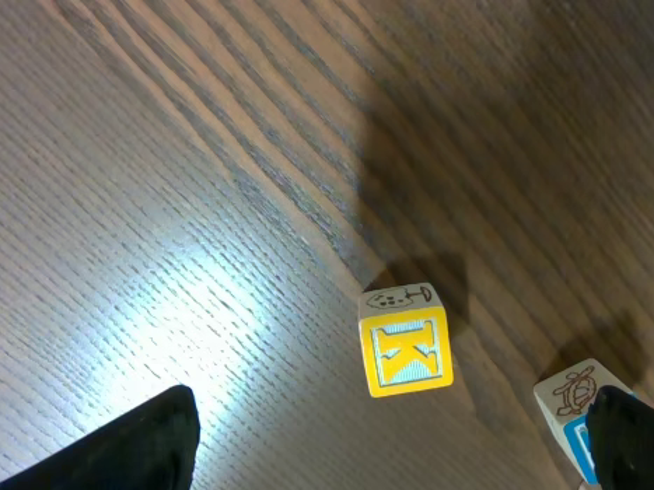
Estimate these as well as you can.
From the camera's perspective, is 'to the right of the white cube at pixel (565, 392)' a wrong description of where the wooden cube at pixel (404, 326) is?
Yes.

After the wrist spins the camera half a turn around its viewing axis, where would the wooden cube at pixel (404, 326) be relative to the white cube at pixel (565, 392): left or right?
Right.

